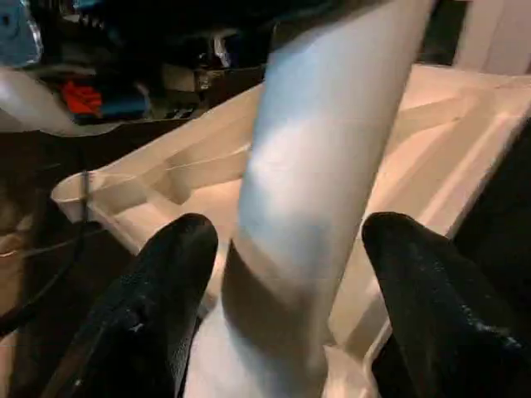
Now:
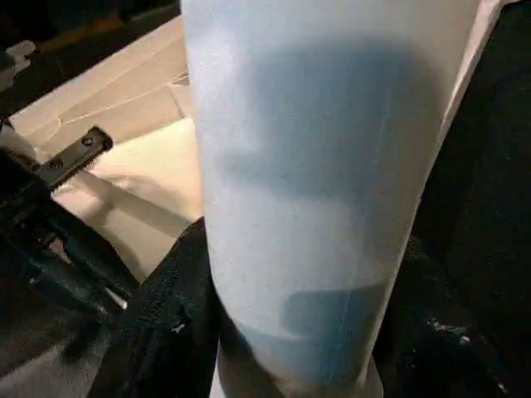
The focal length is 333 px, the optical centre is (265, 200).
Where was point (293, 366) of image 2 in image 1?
out of view
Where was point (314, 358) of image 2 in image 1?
out of view
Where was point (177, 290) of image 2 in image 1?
on the gripper
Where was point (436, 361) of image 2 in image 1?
out of view
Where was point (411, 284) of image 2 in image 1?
on the gripper
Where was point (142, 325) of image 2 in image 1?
on the gripper
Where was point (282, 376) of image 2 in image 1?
out of view
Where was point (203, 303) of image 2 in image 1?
on the gripper
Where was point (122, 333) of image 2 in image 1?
on the gripper
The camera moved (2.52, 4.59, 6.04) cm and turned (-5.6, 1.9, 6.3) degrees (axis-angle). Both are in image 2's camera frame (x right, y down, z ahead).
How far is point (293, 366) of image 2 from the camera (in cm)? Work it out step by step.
In image 1: out of view, so can't triangulate
Depth ≈ 7.0 cm
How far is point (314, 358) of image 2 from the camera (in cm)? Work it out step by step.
In image 1: out of view, so can't triangulate
Depth ≈ 6.8 cm
